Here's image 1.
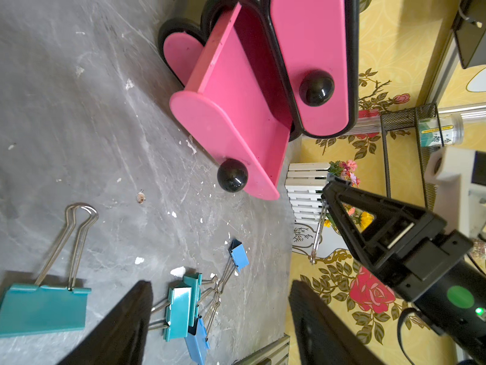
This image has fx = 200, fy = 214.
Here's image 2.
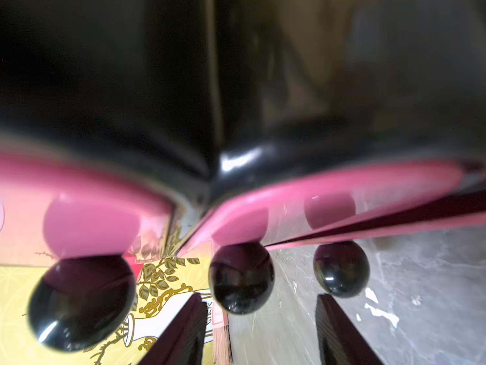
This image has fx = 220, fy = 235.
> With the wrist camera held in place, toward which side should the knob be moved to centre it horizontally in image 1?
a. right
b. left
b. left
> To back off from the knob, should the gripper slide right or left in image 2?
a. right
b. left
a. right
